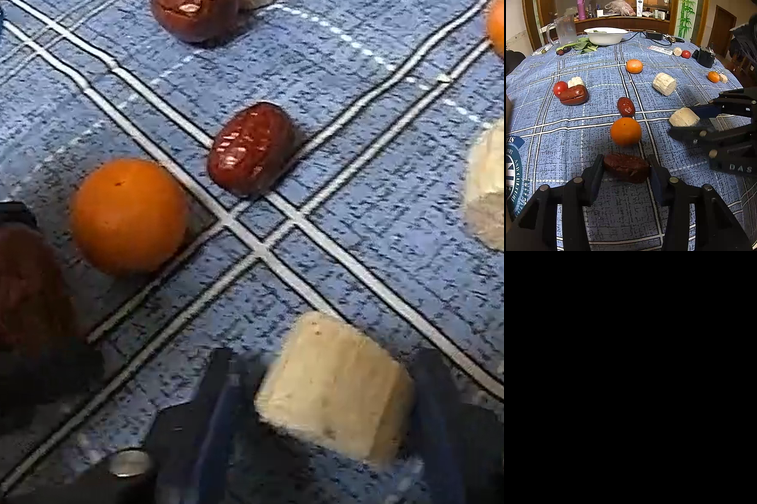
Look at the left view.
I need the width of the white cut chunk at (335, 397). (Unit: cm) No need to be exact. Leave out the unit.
3
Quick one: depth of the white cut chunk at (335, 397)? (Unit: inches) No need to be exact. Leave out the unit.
4
